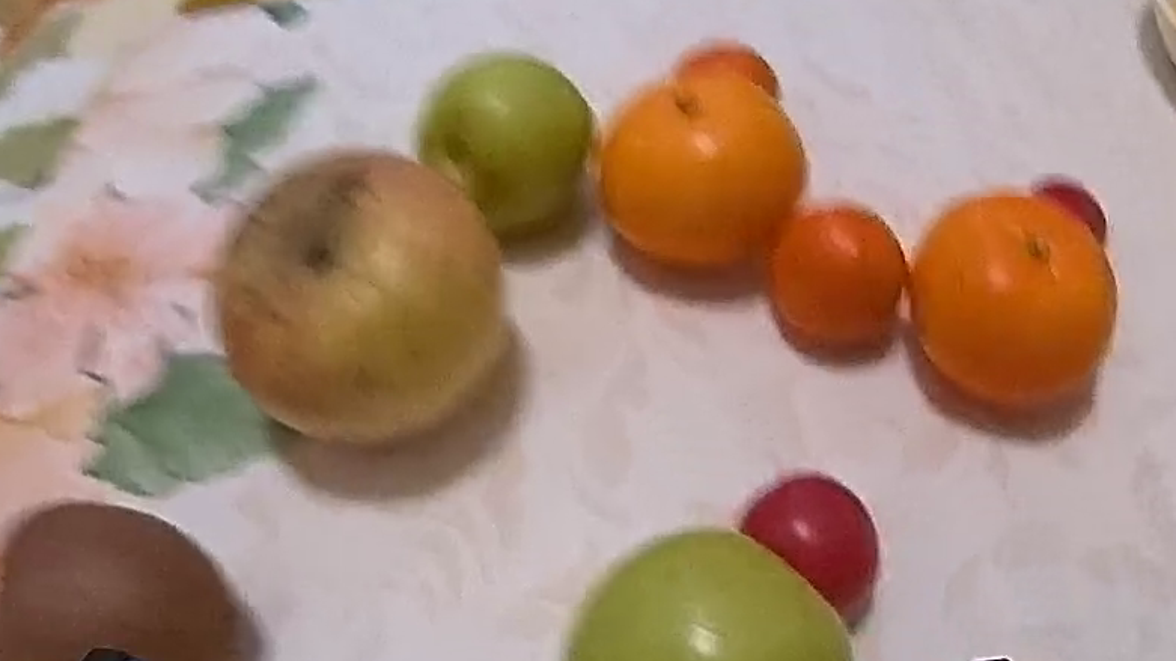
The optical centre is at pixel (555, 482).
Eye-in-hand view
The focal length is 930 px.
Relative to the camera, where is the big blotched apple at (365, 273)? Axes are x right, y down, z forward; units are centimetres. Answer: -4.1, -2.6, 19.6
pos of the kiwi relative to cam, x right, y down, z forward, in centimetres Answer: -10.0, 3.8, 17.8
